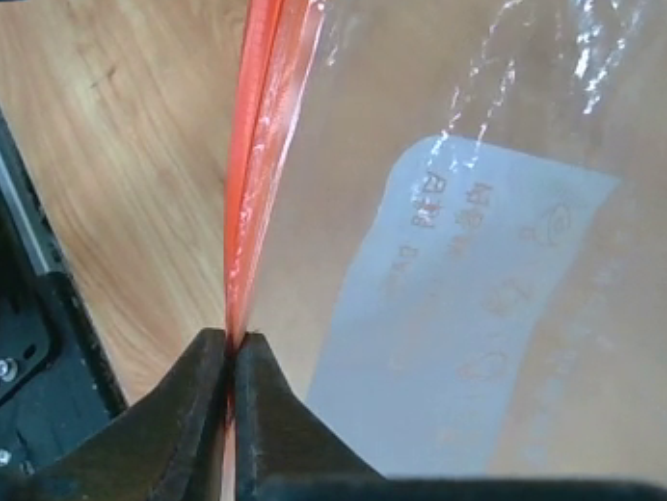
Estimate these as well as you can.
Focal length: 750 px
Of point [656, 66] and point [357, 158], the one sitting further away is point [357, 158].
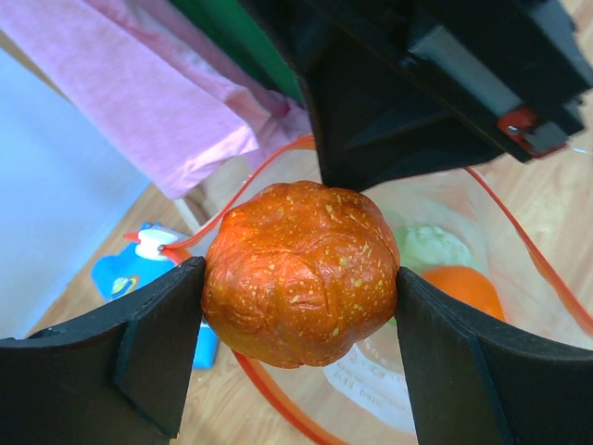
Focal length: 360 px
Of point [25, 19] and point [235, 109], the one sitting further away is point [235, 109].
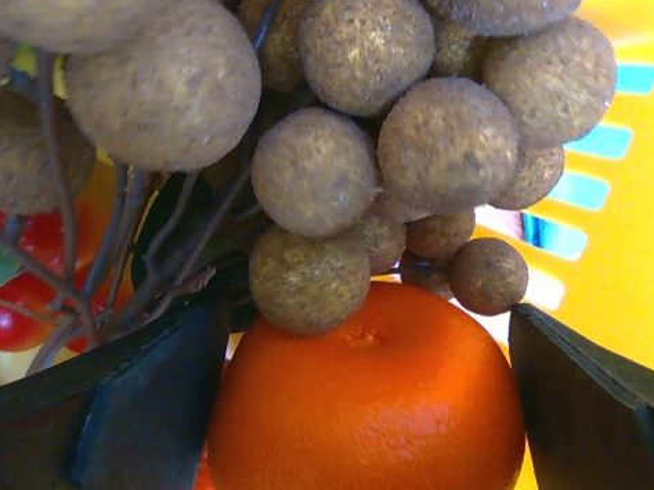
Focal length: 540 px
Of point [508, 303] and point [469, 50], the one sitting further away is point [508, 303].
